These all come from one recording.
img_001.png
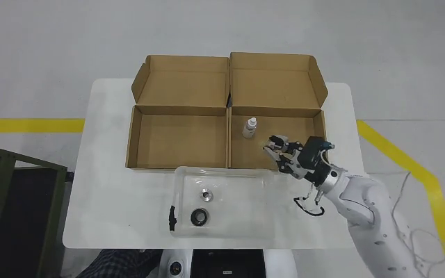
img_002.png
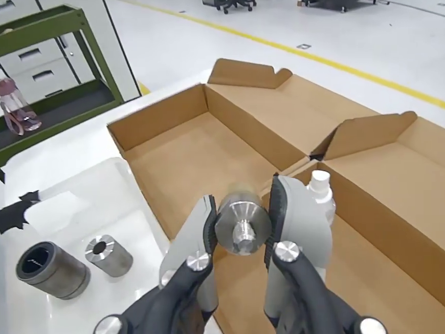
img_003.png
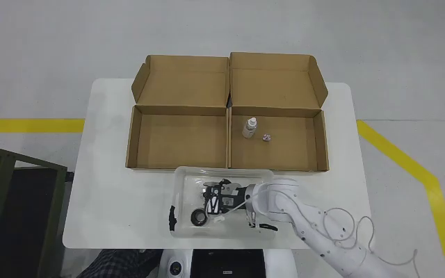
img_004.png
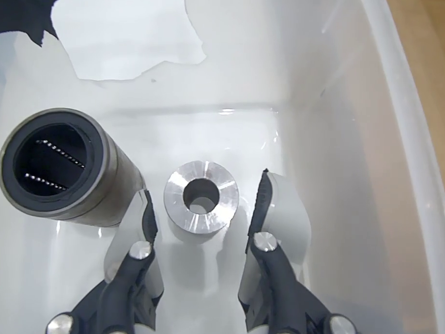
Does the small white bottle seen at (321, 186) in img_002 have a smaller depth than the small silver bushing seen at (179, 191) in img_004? No
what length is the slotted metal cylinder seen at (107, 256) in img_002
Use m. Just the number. 0.061
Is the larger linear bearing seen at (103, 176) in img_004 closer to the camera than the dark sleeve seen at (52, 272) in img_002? Yes
